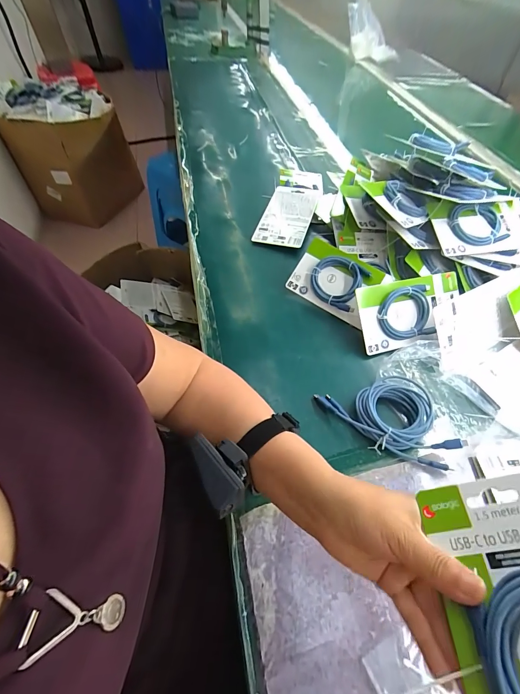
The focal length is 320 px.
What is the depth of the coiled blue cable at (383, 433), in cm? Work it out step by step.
Endpoints: (313, 396), (462, 446)
True size ≈ 20.0 cm
Size in pixels = √((462 − 313)² + (446 − 396)²) = 157 px
Distance from the camera = focal length × true size ÷ size in pixels = 320 × 20.0 ÷ 157 = 40.8 cm
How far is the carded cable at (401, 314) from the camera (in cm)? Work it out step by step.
Endpoints: (359, 313), (459, 294)
True size ≈ 15.5 cm
Size in pixels = √((459 − 359)² + (313 − 294)²) = 102 px
Distance from the camera = focal length × true size ÷ size in pixels = 320 × 15.5 ÷ 102 = 48.6 cm
